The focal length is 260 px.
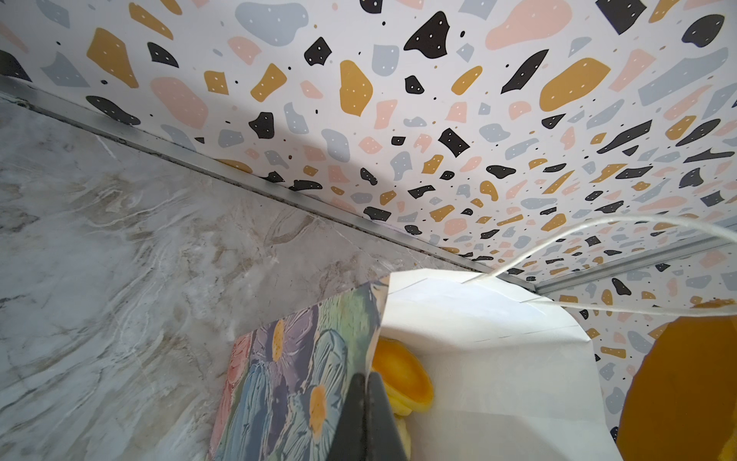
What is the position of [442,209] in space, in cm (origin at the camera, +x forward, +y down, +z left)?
(50.6, -5.7, -15.3)

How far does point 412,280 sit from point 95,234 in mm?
329

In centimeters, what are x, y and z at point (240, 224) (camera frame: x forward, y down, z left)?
(35.1, -2.0, 16.9)

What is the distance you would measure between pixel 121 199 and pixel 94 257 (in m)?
0.066

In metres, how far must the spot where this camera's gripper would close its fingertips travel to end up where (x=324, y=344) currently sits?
0.034

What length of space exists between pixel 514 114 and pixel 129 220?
473mm

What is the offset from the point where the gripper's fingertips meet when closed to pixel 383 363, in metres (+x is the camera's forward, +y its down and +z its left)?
(0.156, 0.061, -0.019)

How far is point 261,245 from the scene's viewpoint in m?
0.358

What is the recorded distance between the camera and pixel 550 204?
1.610ft

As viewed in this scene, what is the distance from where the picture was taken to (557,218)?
530 millimetres

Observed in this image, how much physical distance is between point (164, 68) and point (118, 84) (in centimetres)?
6.4

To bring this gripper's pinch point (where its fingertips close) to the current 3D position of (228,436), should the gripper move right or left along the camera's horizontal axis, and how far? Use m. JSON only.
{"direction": "left", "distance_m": 0.109}

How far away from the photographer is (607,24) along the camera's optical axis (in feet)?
0.814

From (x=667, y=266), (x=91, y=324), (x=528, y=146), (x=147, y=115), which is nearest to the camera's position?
(x=91, y=324)

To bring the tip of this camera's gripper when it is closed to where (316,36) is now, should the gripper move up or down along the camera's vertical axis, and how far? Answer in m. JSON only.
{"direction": "up", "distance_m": 0.238}

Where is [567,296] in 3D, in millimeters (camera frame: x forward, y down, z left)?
(787, 158, -625)

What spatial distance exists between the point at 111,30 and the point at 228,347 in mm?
317

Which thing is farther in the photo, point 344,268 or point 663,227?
point 663,227

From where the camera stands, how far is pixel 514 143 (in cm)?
36.9

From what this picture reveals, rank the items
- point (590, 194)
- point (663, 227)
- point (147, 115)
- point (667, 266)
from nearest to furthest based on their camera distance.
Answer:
point (147, 115) < point (590, 194) < point (663, 227) < point (667, 266)

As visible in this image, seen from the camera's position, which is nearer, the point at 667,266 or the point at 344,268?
the point at 344,268

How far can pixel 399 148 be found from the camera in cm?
37.5

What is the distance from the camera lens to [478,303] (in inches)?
7.14

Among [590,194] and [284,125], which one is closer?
[284,125]

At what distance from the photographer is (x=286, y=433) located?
126 mm

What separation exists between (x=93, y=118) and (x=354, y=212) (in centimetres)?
37.5

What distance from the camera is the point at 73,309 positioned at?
237mm
